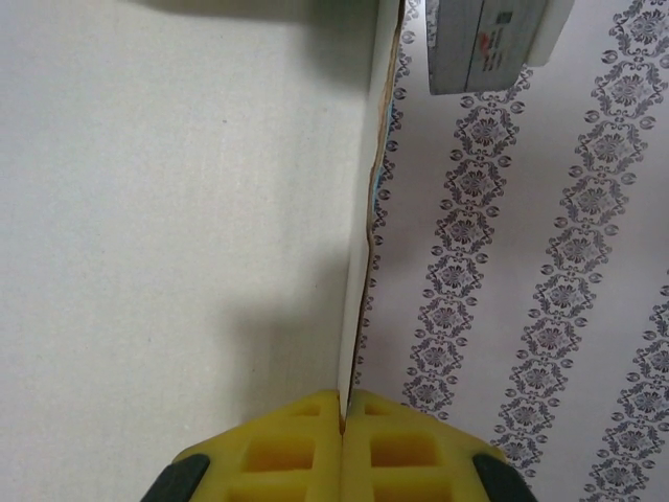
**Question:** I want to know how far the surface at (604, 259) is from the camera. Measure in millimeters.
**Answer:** 484 mm

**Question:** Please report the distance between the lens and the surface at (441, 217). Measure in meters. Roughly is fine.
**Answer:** 0.51 m

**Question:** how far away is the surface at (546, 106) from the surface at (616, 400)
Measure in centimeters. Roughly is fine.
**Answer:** 38 cm

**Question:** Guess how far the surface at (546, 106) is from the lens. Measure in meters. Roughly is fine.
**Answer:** 0.45 m

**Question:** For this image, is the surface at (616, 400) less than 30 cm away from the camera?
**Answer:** no

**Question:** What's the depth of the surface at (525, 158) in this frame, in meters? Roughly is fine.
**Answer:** 0.47 m

